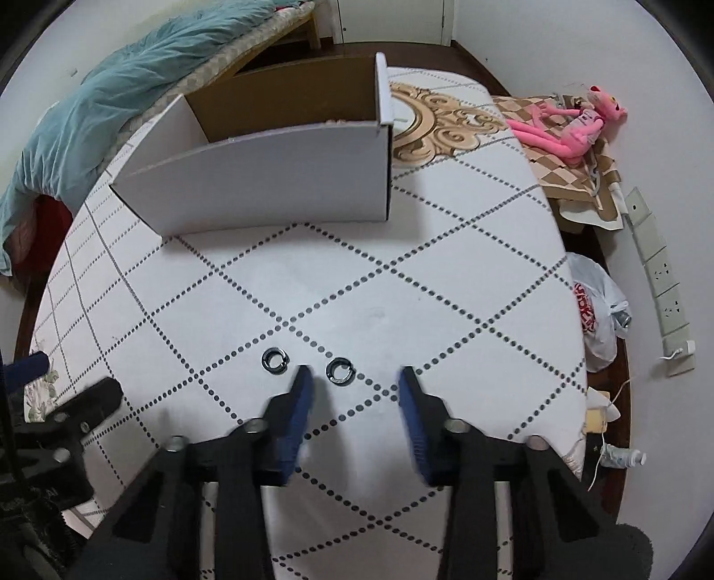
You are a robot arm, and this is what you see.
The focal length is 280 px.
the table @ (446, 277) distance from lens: 0.149m
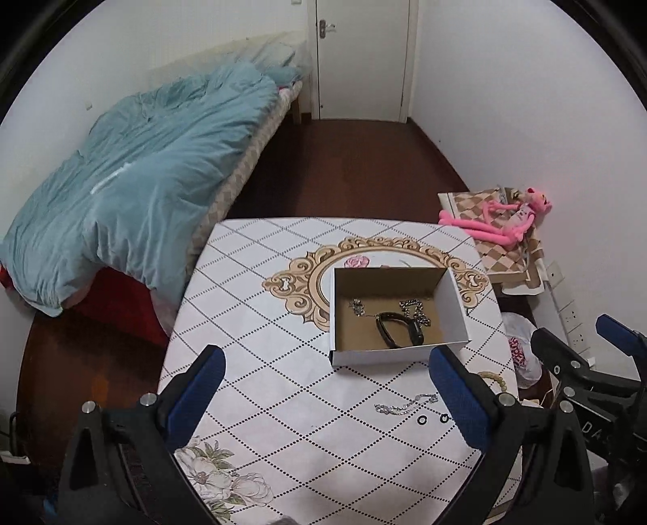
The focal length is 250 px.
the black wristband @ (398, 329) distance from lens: 0.359m
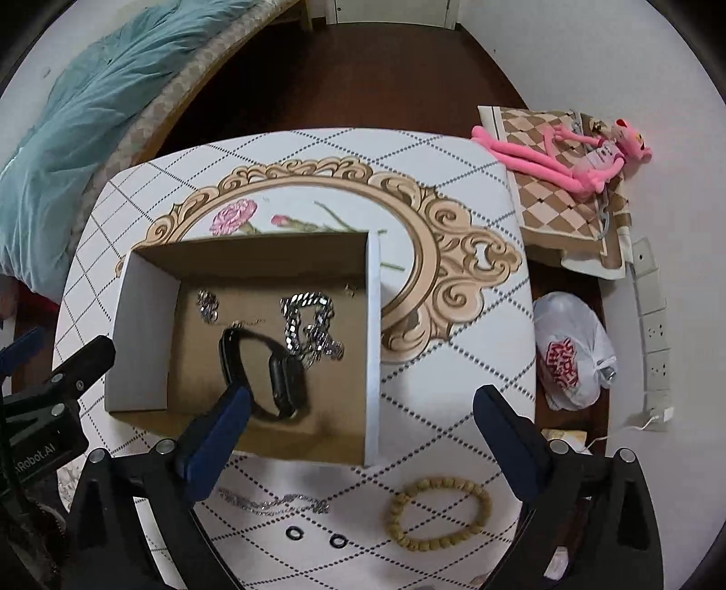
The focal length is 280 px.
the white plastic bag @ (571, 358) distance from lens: 0.440m
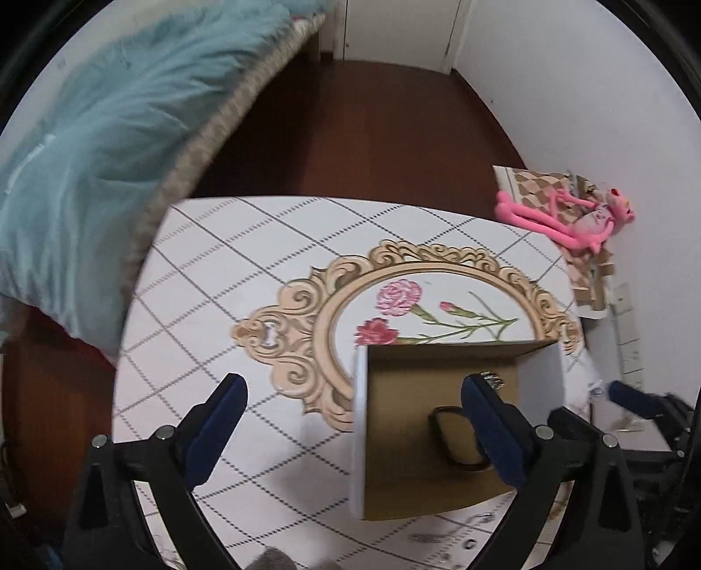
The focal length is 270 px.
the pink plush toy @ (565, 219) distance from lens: 0.649m
